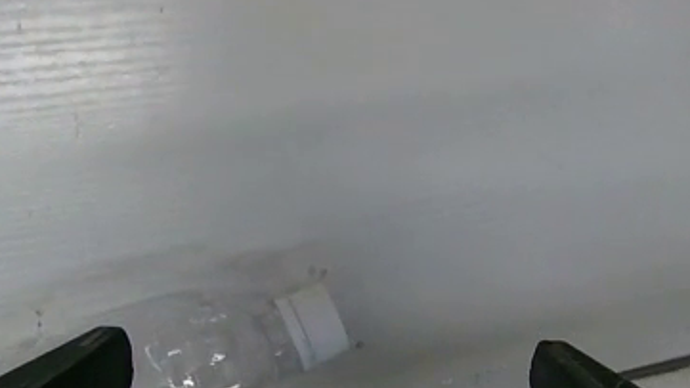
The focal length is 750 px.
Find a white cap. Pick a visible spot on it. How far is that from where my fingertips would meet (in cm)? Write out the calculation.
Where the fingertips would meet: at (326, 349), depth ≈ 14.9 cm
White cap: at (308, 310), depth ≈ 29.7 cm
Forward = object depth - fingertip depth = 29.7 - 14.9 = 14.8 cm
Right of the fingertips ≈ -1.3 cm
Down from the fingertips ≈ 0.1 cm
Distance = sqrt(forward^2 + right^2 + down^2) = sqrt(14.8^2 + (-1.3)^2 + 0.1^2) = 14.9 cm
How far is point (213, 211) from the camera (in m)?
0.32
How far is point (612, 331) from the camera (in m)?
0.38
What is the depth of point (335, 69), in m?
0.32
